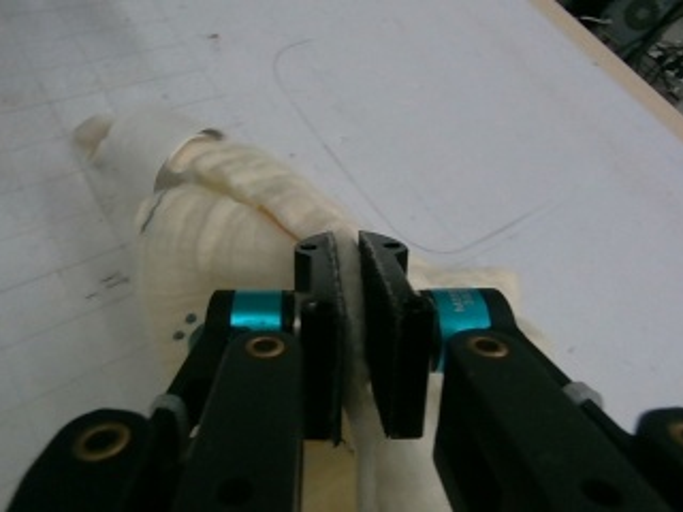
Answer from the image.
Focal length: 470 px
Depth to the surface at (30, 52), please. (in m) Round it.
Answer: Roughly 0.20m.
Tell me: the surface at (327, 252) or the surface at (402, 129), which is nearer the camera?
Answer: The surface at (327, 252) sits closer.
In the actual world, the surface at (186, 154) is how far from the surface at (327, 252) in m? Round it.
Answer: Best guess: 0.06m.
